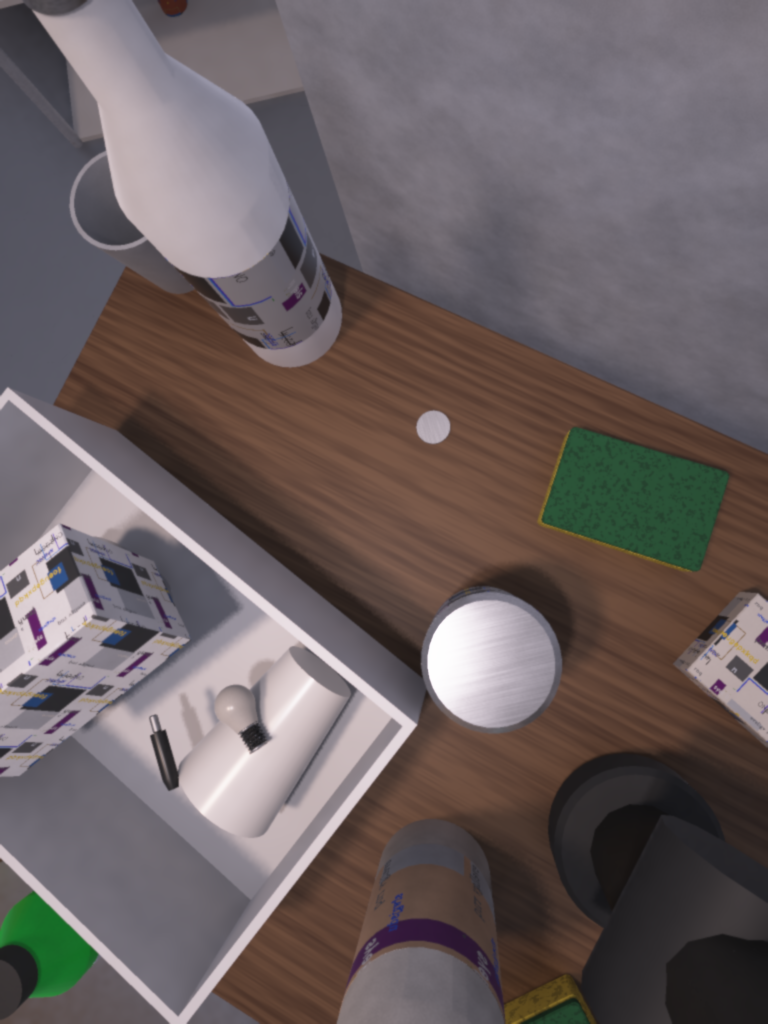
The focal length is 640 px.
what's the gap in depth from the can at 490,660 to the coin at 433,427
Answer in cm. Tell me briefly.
About 12.3 cm.
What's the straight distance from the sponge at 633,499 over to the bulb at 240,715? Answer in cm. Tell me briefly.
About 28.0 cm apart.
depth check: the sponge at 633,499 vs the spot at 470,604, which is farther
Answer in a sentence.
The farther one is the sponge at 633,499.
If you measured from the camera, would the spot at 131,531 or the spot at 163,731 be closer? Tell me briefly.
The spot at 163,731, it seems.
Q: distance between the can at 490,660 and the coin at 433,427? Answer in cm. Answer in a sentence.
It comes to 18.7 cm.
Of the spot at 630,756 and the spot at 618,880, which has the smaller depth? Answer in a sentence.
That's the spot at 618,880.
